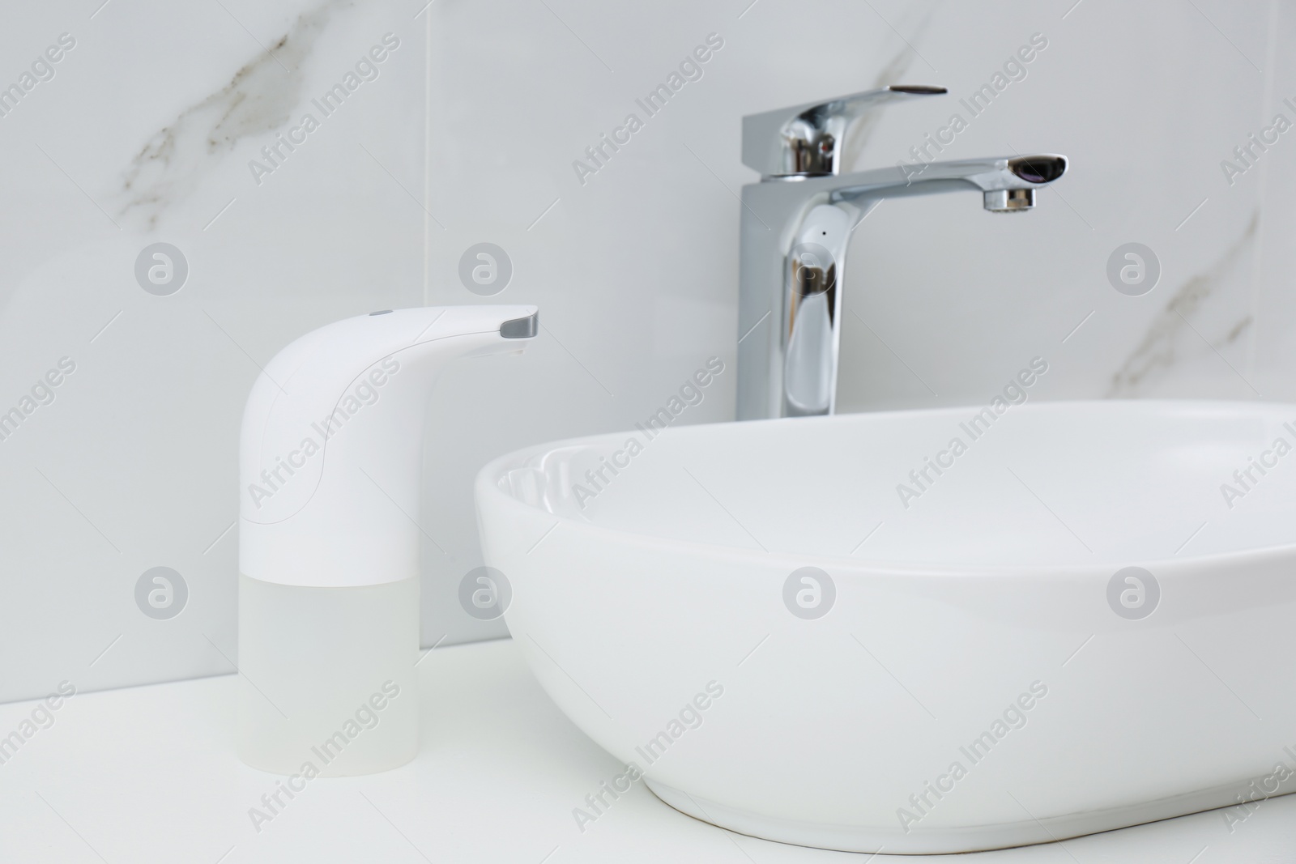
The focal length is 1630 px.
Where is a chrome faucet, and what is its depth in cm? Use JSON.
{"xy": [820, 239], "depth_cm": 76.7}
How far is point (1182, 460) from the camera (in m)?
0.818
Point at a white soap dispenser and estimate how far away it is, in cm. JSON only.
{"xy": [343, 535], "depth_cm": 60.0}
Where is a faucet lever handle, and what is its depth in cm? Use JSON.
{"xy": [813, 131], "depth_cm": 76.1}
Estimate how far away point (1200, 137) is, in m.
0.958
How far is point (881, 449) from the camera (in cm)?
76.6
